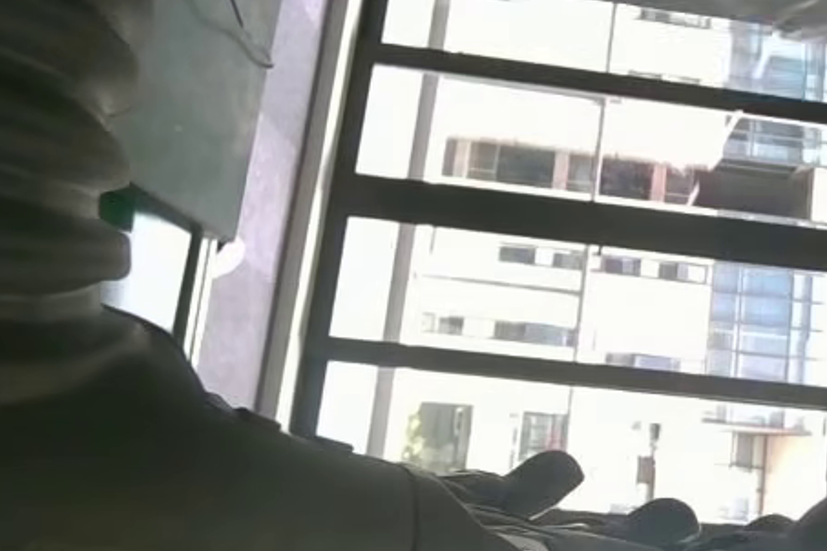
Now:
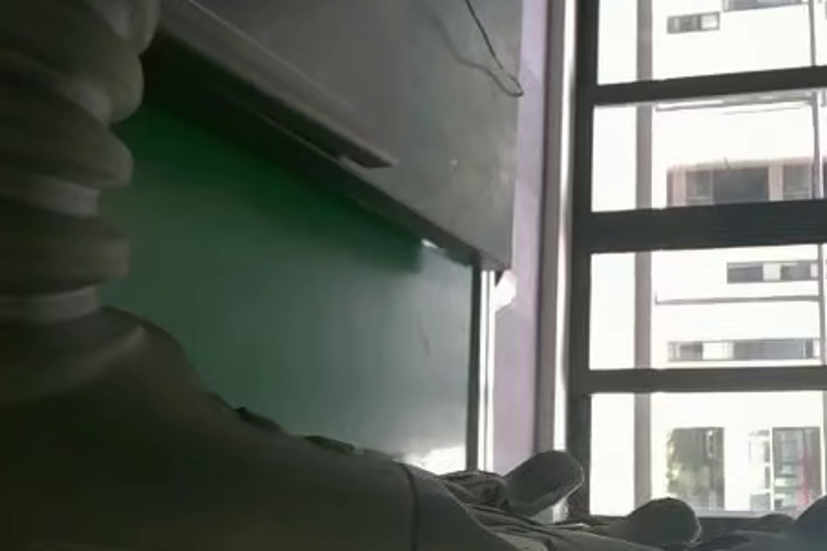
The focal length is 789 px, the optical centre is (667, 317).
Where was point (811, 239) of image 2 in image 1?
[578, 239]
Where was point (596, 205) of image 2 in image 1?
[361, 166]
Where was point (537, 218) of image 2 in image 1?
[293, 169]
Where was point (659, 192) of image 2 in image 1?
[436, 161]
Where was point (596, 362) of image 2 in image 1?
[337, 329]
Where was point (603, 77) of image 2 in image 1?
[389, 36]
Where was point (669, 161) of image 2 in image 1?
[450, 131]
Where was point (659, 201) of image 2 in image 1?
[434, 170]
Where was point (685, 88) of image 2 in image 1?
[475, 66]
